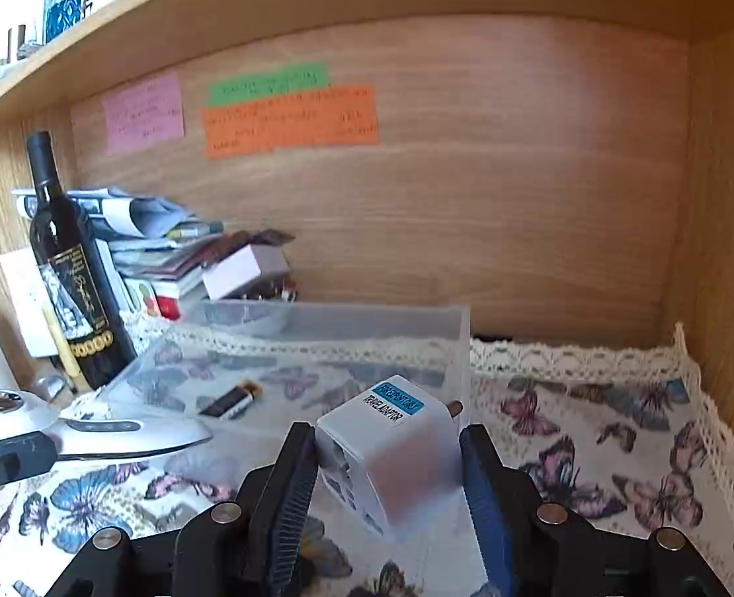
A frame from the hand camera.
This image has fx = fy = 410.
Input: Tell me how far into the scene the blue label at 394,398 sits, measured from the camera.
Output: 105 millimeters
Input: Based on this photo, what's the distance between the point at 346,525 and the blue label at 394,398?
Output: 169 millimeters
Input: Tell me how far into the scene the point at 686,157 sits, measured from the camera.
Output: 294 millimeters
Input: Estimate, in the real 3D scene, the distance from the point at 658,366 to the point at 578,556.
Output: 342 millimeters
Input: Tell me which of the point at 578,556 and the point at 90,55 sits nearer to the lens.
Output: The point at 578,556
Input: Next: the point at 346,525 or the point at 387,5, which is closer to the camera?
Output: The point at 346,525
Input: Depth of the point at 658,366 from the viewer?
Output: 306 millimeters
